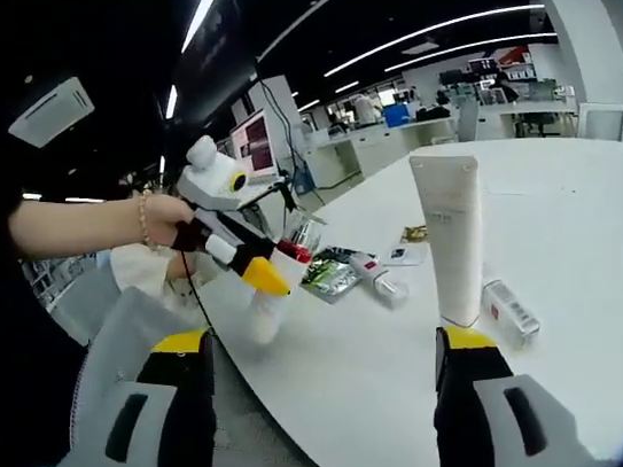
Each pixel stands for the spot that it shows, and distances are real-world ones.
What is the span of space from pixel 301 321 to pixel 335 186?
3754 millimetres

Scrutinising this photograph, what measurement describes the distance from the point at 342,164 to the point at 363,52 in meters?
2.914

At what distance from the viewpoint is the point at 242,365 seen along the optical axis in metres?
0.296

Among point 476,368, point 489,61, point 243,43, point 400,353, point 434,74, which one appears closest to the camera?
point 476,368

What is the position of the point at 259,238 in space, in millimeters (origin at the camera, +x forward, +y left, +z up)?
(309, 67, -6)

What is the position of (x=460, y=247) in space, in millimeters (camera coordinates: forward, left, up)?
(157, -111, -11)

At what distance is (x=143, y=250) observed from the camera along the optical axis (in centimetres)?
68.4

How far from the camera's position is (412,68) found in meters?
4.475

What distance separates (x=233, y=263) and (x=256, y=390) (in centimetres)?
16.2

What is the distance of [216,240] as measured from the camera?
24.0 cm

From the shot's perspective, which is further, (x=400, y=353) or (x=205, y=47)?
(x=205, y=47)

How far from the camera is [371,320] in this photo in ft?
0.959

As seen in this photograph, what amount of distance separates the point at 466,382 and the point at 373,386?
0.185 metres

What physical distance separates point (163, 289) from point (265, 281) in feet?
2.073

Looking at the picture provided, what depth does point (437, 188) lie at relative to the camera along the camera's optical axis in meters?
0.157

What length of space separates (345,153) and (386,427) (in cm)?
409.7

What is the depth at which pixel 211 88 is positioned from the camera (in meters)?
0.670

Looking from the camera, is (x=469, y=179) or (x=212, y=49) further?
(x=212, y=49)

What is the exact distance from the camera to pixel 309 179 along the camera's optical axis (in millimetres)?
4239

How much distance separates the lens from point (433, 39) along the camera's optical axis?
383.6cm

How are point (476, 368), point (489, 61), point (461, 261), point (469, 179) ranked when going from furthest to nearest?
point (489, 61) > point (461, 261) > point (469, 179) > point (476, 368)

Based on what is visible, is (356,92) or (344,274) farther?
(356,92)

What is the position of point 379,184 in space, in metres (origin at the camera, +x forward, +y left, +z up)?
(0.792, -0.229, 0.167)
